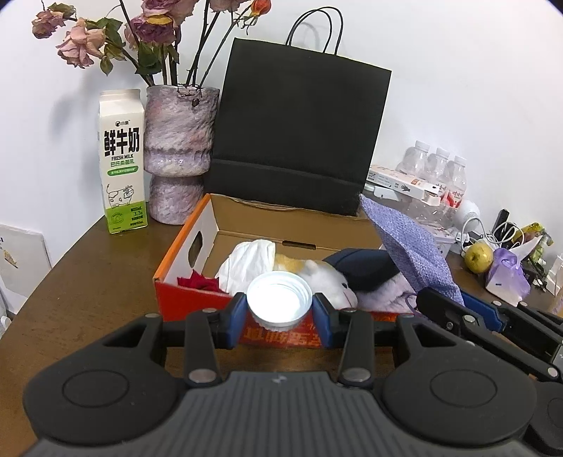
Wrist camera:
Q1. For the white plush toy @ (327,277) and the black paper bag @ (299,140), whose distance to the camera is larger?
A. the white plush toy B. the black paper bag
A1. B.

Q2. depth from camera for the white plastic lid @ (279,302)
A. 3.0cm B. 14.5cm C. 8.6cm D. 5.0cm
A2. B.

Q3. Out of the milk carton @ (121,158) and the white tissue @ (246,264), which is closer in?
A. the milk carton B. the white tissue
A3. B.

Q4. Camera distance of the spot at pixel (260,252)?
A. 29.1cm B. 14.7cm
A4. A.

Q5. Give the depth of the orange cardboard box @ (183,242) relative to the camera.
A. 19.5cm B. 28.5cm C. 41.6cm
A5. B.

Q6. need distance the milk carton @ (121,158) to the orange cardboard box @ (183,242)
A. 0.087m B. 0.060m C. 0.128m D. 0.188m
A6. D.

